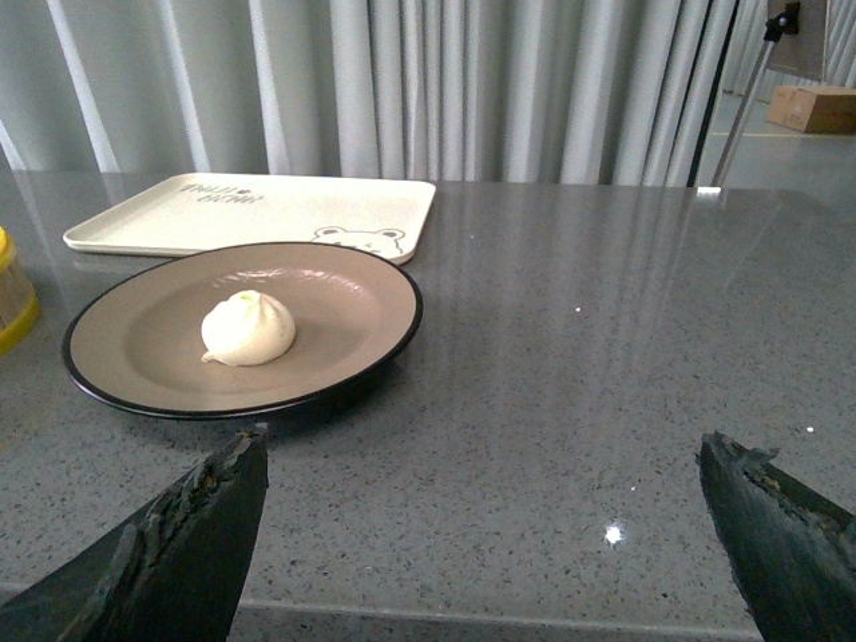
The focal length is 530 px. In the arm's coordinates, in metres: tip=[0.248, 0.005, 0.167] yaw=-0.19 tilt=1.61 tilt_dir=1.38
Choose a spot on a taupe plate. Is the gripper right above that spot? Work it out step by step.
Taupe plate: pixel (131, 348)
Going straight down, the gripper lands: below the image
Offset right in the image ~ -0.201 m
Offset up in the image ~ 0.212 m
Image right, in the arm's axes = (cos(yaw), sin(yaw)) = (cos(-0.19), sin(-0.19)) = (0.982, -0.189)
Image up, in the arm's axes = (-sin(yaw), cos(yaw)) = (0.189, 0.982)
Move = offset right * image right + offset up * image up = -0.201 * (0.982, -0.189) + 0.212 * (0.189, 0.982) = (-0.157, 0.246) m
Goal = tip + move = (0.248, 0.005) + (-0.157, 0.246) = (0.091, 0.251) m
Length of the move = sqrt((-0.157)**2 + 0.246**2) = 0.292 m
Lined up (within 0.02 m)? 0.292 >= 0.02, so no
